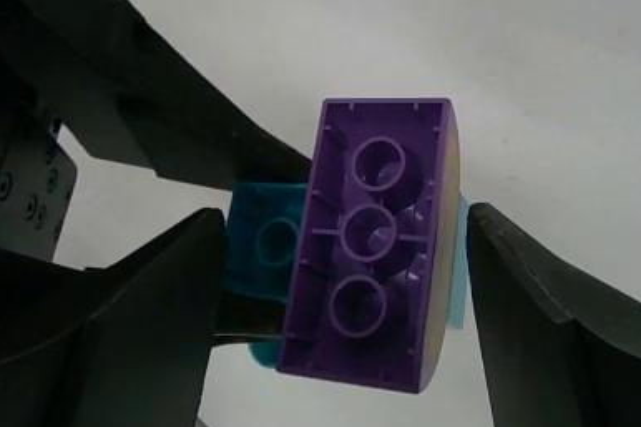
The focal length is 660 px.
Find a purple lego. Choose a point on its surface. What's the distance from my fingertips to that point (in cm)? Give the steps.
Where the fingertips would meet: at (345, 219), depth ≈ 14.9 cm
Purple lego: at (377, 233), depth ≈ 15.0 cm
Forward = object depth − fingertip depth = 15.0 − 14.9 = 0.1 cm
Right of the fingertips ≈ 0.7 cm
Down from the fingertips ≈ 0.3 cm
Distance = √(forward² + right² + down²) = √(0.1² + 0.7² + 0.3²) = 0.8 cm
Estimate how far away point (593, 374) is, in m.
0.065
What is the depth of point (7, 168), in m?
0.146
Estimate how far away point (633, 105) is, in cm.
32.0
